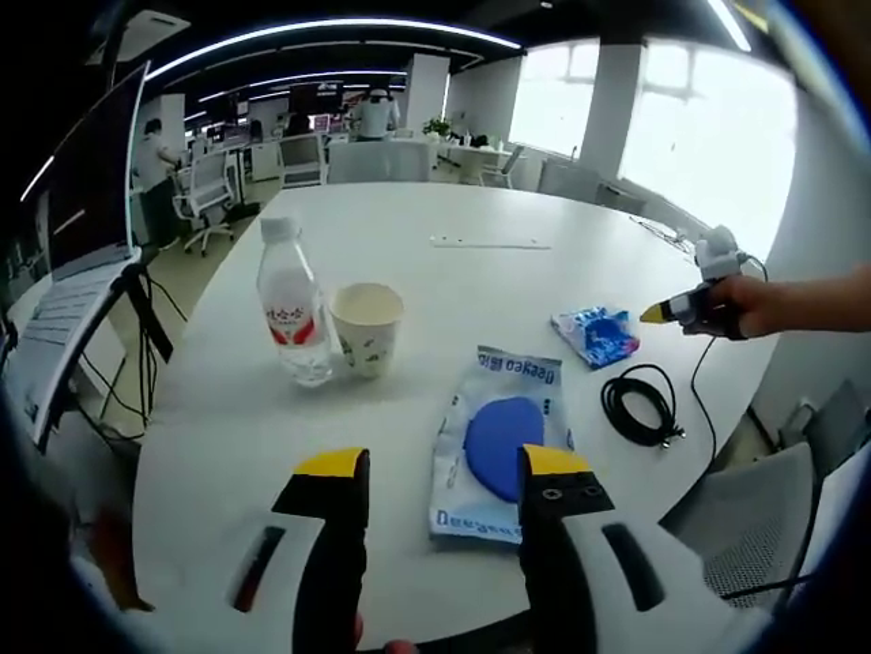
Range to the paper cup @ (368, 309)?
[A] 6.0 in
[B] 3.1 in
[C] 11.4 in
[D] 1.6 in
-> [C]
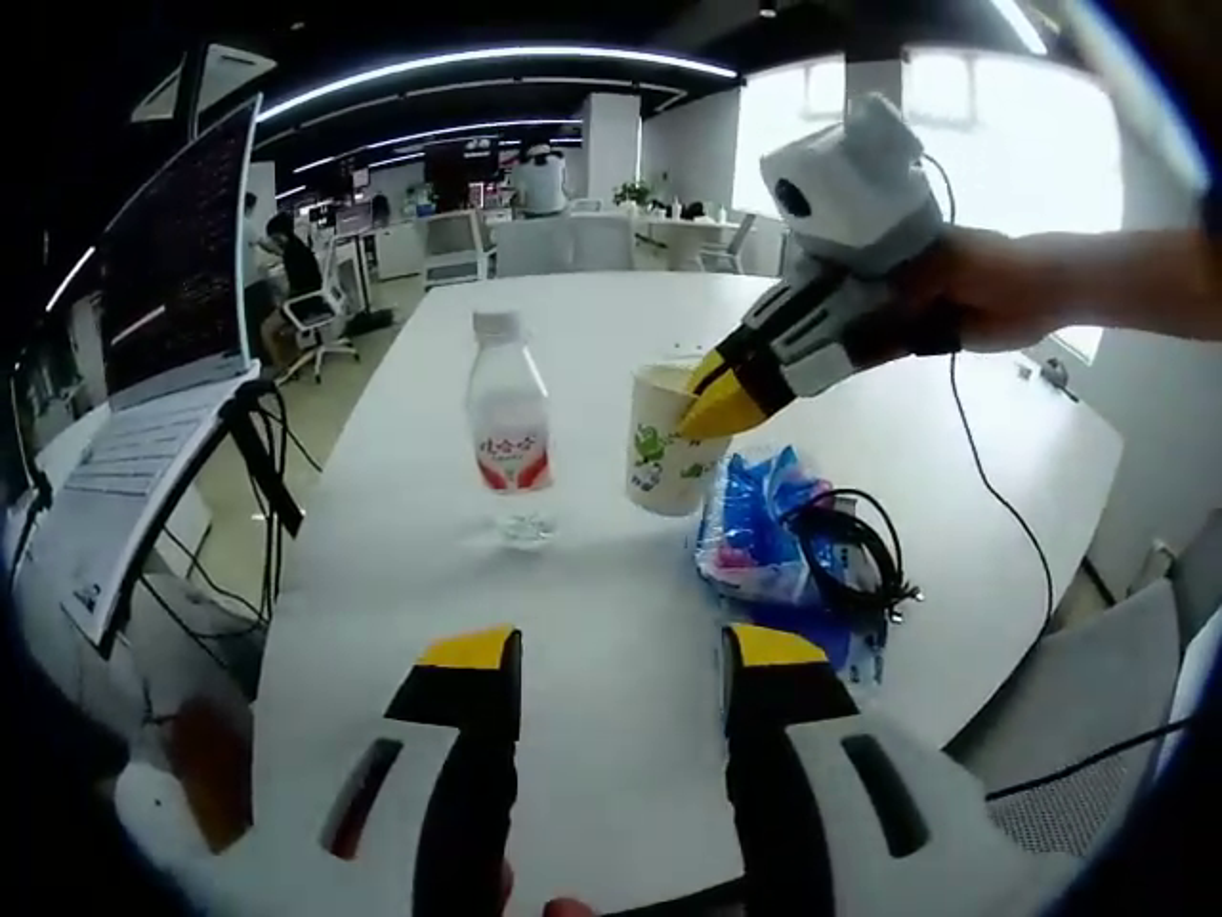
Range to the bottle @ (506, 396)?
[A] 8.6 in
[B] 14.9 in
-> [A]
